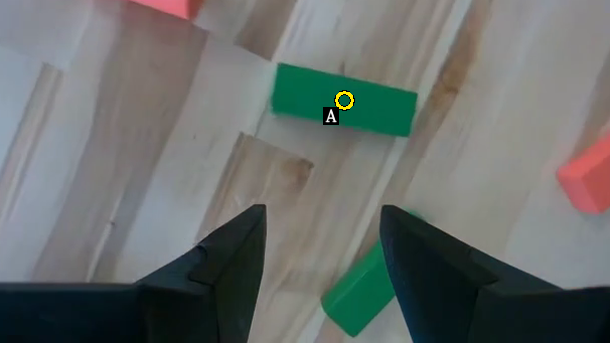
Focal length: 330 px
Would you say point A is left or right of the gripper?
Point A? right.
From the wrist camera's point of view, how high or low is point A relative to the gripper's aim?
Move 0.029 metres up.
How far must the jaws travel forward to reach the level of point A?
Looks like 0.069 metres.
